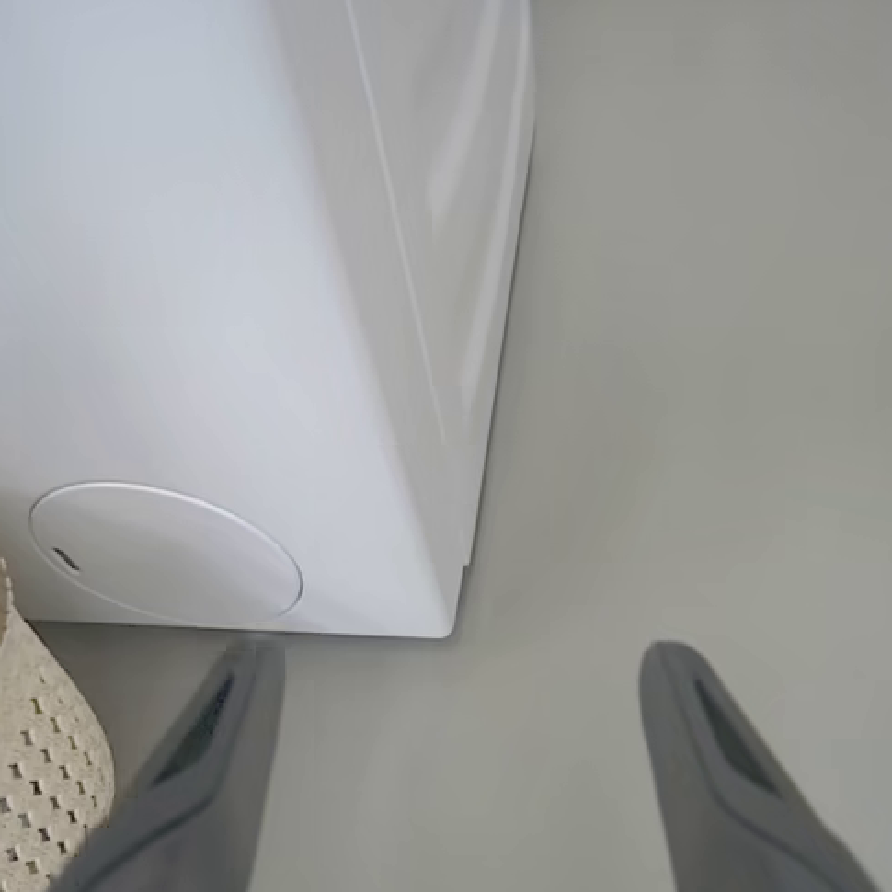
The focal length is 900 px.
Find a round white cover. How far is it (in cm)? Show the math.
Pixel: (166, 550)
Edges: (29, 514), (294, 603)
Apparent size = √((294 - 29)² + (603 - 514)²) = 280 px
Actual size ≈ 10.7 cm
Depth = focal length · actual size / apparent size = 900 · 10.7 / 280 = 34.4 cm
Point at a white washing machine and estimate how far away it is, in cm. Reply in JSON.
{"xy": [83, 227], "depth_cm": 21.9}
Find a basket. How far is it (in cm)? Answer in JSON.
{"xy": [30, 778], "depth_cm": 30.6}
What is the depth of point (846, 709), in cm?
35.7
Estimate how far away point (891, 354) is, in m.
0.455
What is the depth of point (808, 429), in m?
0.437
